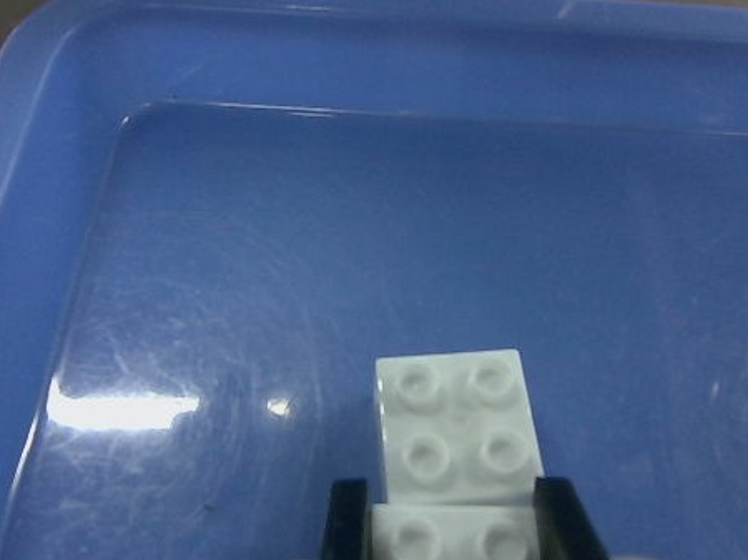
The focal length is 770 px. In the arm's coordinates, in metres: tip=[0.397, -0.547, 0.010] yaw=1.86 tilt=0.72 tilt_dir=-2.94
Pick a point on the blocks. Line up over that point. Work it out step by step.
Blocks: at (456, 424)
Spot straight below the gripper: (452, 532)
Gap right in the image ≈ 0.000 m
Gap up in the image ≈ 0.018 m
Image right, in the arm's axes = (cos(yaw), sin(yaw)) = (cos(1.86), sin(1.86)) = (-0.285, 0.958)
Image up, in the arm's axes = (-sin(yaw), cos(yaw)) = (-0.958, -0.285)
Move = gap right × image right + gap up × image up = 0.000 × (-0.285, 0.958) + 0.018 × (-0.958, -0.285) = (-0.017, -0.005) m
Goal = tip + move = (0.397, -0.547) + (-0.017, -0.005) = (0.380, -0.552) m
Length of the move = √((-0.017)² + (-0.005)²) = 0.018 m
Lined up before moving (within 0.02 m)? 0.018 < 0.02, so yes
